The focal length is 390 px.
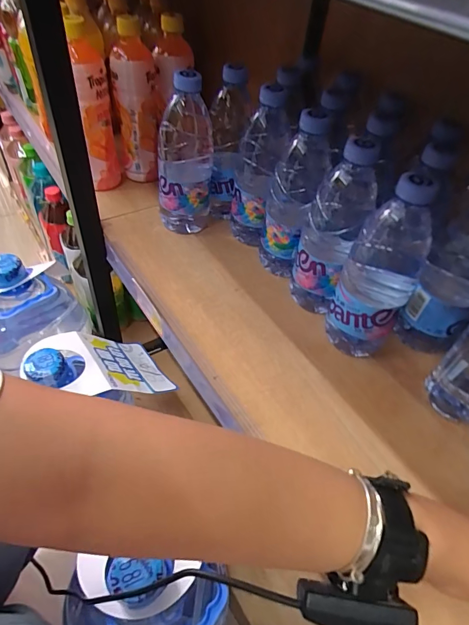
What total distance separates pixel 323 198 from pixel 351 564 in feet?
1.052

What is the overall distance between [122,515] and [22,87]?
0.897 meters

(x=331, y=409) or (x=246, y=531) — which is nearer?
(x=246, y=531)

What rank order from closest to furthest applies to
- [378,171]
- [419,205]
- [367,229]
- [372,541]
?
[372,541], [419,205], [367,229], [378,171]

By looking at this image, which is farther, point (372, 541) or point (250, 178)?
point (250, 178)

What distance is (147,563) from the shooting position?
1.169 feet

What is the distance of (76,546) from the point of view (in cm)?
20.3

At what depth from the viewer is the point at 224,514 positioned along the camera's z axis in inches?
8.07

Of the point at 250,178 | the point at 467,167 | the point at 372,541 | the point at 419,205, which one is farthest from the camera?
the point at 250,178

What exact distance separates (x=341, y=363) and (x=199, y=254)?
242 millimetres

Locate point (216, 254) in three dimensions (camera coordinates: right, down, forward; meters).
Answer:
(-0.025, -0.081, 0.547)

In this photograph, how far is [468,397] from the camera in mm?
383

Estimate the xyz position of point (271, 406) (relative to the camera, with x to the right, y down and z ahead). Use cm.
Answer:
(3.7, 9.3, 38.9)

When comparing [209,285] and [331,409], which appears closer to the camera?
[331,409]

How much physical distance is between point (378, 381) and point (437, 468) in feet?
0.322

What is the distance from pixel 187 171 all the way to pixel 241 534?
0.451 metres

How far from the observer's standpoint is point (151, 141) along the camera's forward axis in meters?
0.628

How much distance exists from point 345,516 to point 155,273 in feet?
1.204

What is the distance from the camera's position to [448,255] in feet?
1.240

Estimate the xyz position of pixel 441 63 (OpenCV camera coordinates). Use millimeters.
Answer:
(225, -270, 426)

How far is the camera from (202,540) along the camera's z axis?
0.680ft

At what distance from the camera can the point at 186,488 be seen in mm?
201

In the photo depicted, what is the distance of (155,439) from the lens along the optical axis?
0.659 ft
